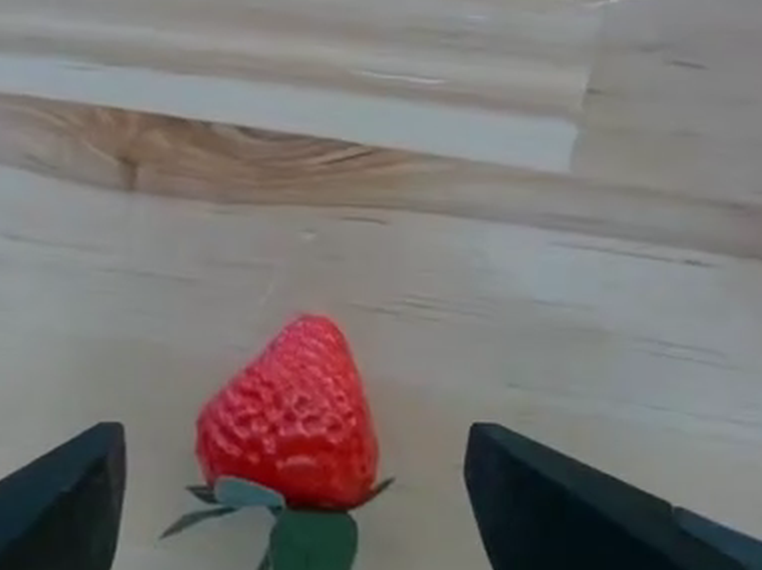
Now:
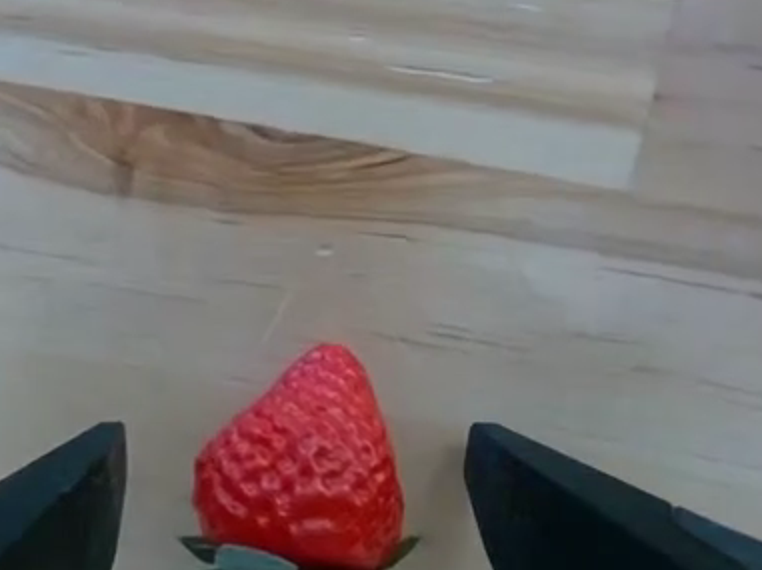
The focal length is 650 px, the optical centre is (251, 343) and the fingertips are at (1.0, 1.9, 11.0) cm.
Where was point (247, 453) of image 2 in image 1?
[239, 404]
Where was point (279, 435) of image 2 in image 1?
[266, 388]
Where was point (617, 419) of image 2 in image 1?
[571, 376]
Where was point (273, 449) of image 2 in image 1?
[261, 399]
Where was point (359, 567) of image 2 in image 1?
[337, 496]
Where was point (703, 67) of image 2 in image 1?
[629, 64]
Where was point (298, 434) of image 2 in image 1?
[282, 386]
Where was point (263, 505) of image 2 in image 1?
[253, 445]
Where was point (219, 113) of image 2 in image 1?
[211, 117]
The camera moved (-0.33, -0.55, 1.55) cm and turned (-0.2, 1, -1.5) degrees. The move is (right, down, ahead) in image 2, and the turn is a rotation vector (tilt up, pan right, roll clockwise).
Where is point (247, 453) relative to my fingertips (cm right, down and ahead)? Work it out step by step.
In image 1: (239, 404)
Lens distortion: small
Without the rotation = (239, 404) rotated by (0.2, -1, 1.5) degrees = (226, 401)
Parallax in y = 401 − 453 = -52 px
Pixels from centre = 401 − 343 = 58 px
Depth = (focal length × move down − pixels from centre × move ahead) / parallax = (650 × (-0.55) − 58 × 1.55) / (-52) = (-357.5 − 89.9) / (-52) = -447.4 / (-52) = 8.6 cm
Right of the camera = (x − centre x) × depth / focal length = (247 − 251) × 8.6 / 650 = -0.1 cm
Down from the camera = (y − centre y) × depth / focal length = (453 − 343) × 8.6 / 650 = 1.5 cm
Offset = (right, down, depth) − fingertips = (-0.1, 1.5, 8.6) − (1.0, 1.9, 11.0) = (-1.1, -0.4, -2.4) cm
Is that point where the fingertips would close? maybe
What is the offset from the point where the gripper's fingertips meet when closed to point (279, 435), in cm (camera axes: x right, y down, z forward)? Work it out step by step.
In image 1: (266, 388)
Lens distortion: small
Without the rotation = (266, 388) rotated by (0.2, -1, 1.5) degrees = (253, 386)
Parallax in y = 386 − 435 = -49 px
Pixels from centre = 386 − 343 = 43 px
Depth = (focal length × move down − pixels from centre × move ahead) / parallax = (650 × (-0.55) − 43 × 1.55) / (-49) = (-357.5 − 66.65) / (-49) = -424.15 / (-49) = 8.7 cm
Right of the camera = (x − centre x) × depth / focal length = (279 − 251) × 8.7 / 650 = 0.4 cm
Down from the camera = (y − centre y) × depth / focal length = (435 − 343) × 8.7 / 650 = 1.2 cm
Offset = (right, down, depth) − fingertips = (0.4, 1.2, 8.7) − (1.0, 1.9, 11.0) = (-0.6, -0.7, -2.3) cm
Is that point where the fingertips would close? maybe
